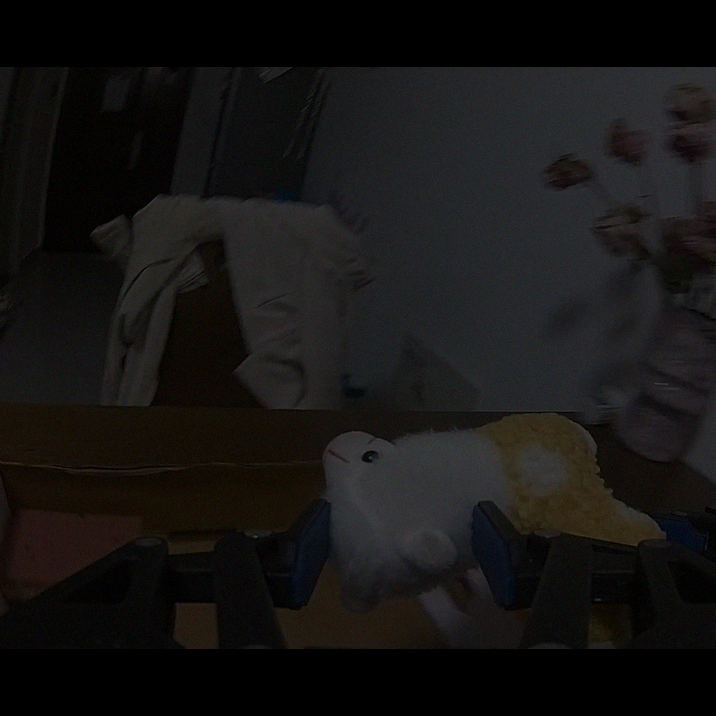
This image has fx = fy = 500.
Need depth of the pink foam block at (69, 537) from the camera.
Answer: The camera is 0.9 feet from the pink foam block at (69, 537).
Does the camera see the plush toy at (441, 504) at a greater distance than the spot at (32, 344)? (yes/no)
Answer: no
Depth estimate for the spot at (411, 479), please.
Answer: Somewhere near 0.5 feet.
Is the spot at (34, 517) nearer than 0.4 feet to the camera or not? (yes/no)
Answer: no
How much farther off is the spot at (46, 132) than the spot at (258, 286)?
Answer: The spot at (46, 132) is 7.6 feet farther back.
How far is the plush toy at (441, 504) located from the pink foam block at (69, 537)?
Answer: Straight line: 0.9 feet.
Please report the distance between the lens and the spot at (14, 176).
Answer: It's roughly 9.6 feet from the lens.
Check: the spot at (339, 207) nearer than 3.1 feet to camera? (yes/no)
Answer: no
